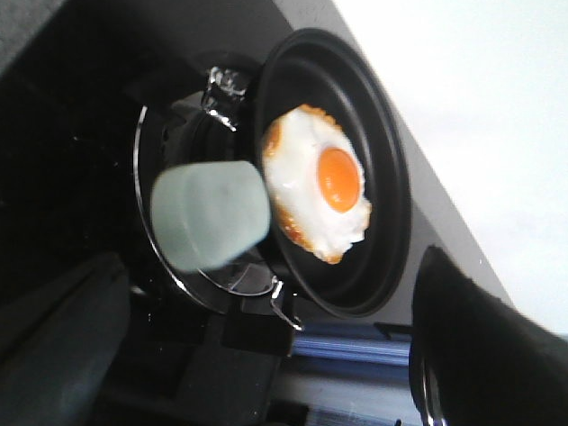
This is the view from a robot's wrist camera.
- estimated 3D distance, the spot at column 87, row 62 to the spot at column 115, row 187: 0.07 meters.
- Euclidean the spot at column 41, row 309–the spot at column 293, row 314: 0.17 meters.
- the spot at column 41, row 309 camera range: 0.07 meters.
- sensor-to-spot at column 546, row 357 distance: 0.07 meters.
- the spot at column 491, row 321 camera distance: 0.08 meters.
- the spot at column 58, row 29 to the spot at column 491, row 321 straight line: 0.23 meters.
- range to the spot at column 58, row 29: 0.21 meters.
